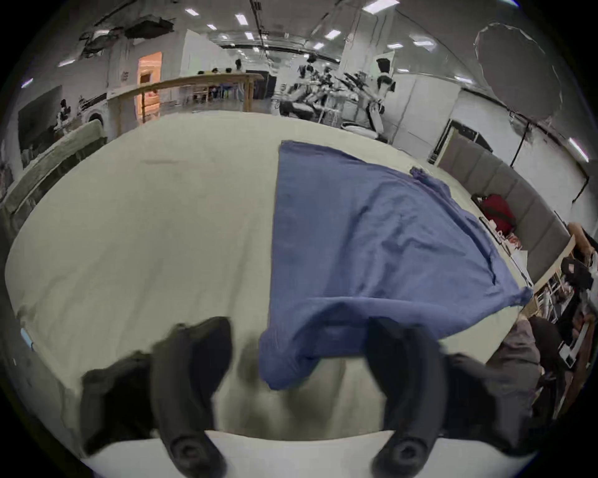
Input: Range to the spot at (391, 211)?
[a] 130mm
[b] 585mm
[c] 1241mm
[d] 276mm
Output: [d]
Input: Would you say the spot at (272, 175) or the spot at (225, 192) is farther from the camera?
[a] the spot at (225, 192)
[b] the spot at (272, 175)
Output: [b]
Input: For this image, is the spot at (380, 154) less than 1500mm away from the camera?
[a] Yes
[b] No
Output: [a]
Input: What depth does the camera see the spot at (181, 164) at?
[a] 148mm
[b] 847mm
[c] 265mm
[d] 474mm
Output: [c]
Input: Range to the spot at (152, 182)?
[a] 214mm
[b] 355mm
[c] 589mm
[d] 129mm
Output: [a]
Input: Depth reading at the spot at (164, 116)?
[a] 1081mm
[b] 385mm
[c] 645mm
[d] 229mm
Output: [c]
